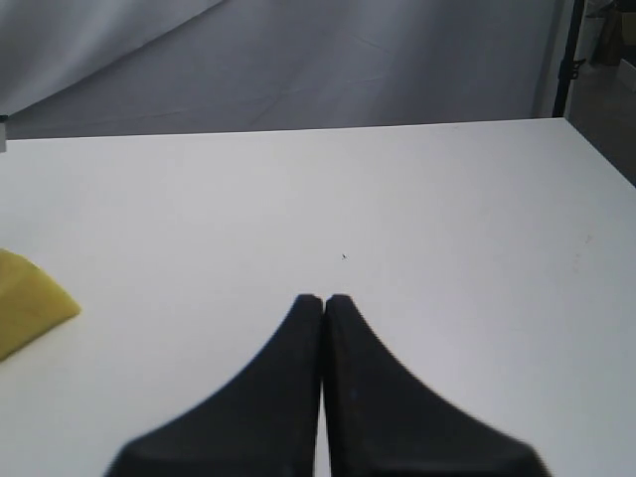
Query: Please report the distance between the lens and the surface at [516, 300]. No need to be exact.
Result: It's 0.37 meters away.
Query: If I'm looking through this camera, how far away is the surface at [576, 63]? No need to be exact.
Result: Approximately 0.91 meters.
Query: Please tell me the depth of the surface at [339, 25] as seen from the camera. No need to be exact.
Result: Depth: 0.96 meters.
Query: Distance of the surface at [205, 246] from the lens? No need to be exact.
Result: Maybe 0.44 meters.
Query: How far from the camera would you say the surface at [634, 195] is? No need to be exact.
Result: Maybe 0.49 meters.
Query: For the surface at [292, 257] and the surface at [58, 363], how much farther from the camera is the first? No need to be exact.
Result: The surface at [292, 257] sits 0.09 meters further back.
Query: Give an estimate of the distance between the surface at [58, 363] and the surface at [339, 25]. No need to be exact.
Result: Around 0.82 meters, point to point.
